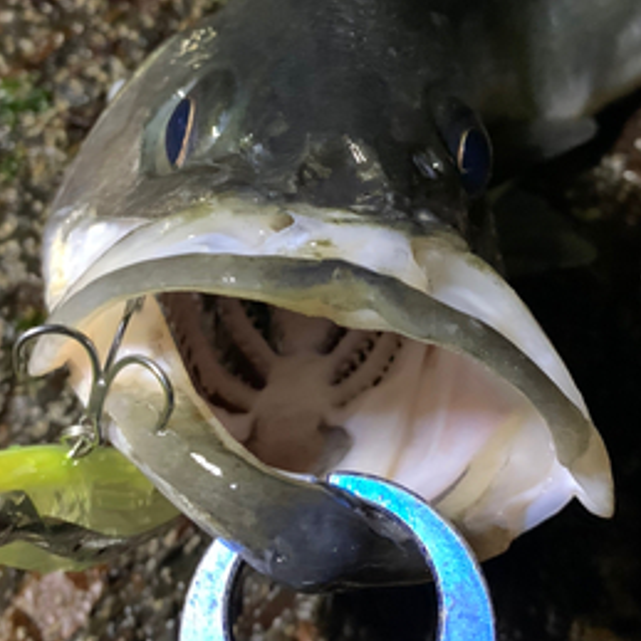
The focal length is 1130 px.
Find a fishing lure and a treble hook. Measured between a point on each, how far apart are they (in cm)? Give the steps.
Fishing lure: at (25, 503), depth ≈ 19.4 cm
Treble hook: at (100, 377), depth ≈ 19.6 cm
Difference in the image plane ≈ 2.4 cm
Depth difference = 19.6 − 19.4 = 0.2 cm
Total distance = √(difference in the image plane² + depth difference²) = √(2.4² + 0.2²) = 2.4 cm
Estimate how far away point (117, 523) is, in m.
0.21
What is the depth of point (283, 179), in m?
0.21
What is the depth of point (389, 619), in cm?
26.2
